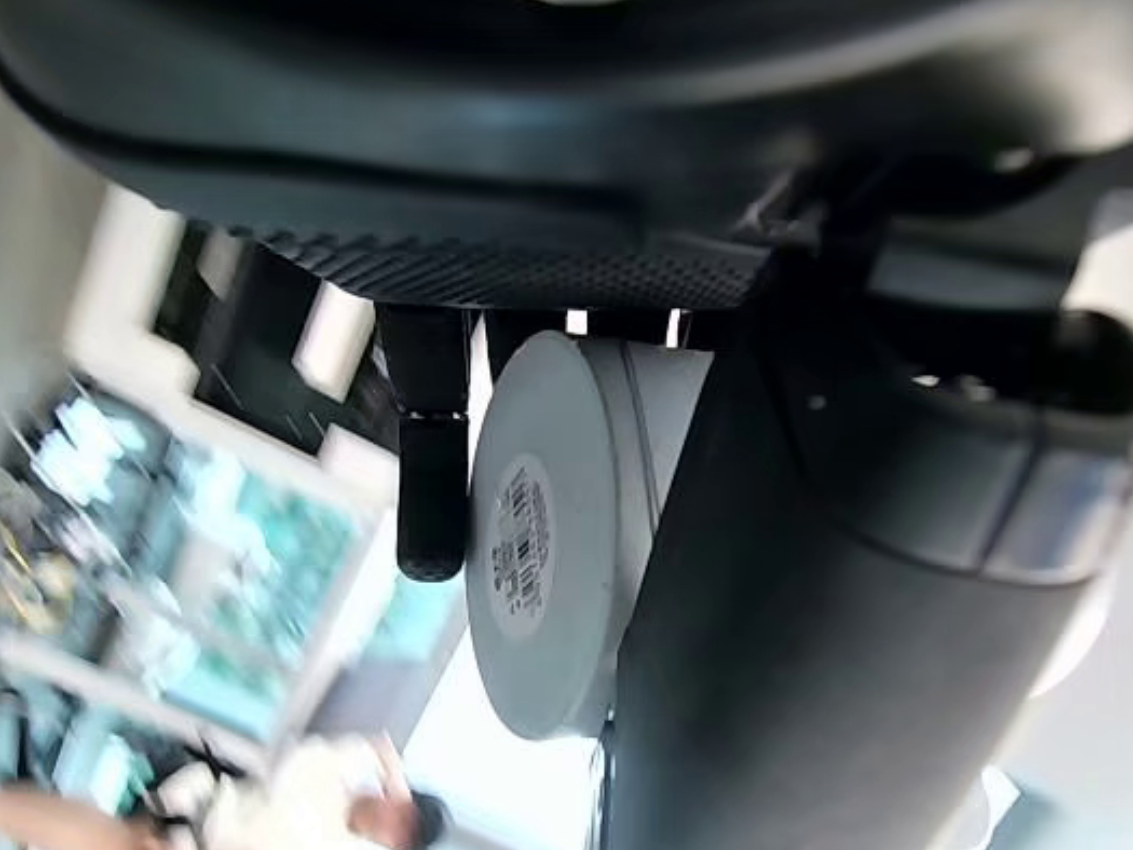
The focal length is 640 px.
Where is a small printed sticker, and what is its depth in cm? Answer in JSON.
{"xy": [525, 514], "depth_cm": 11.0}
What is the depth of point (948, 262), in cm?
4.4
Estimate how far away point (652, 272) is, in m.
0.082
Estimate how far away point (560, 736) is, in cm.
9.4
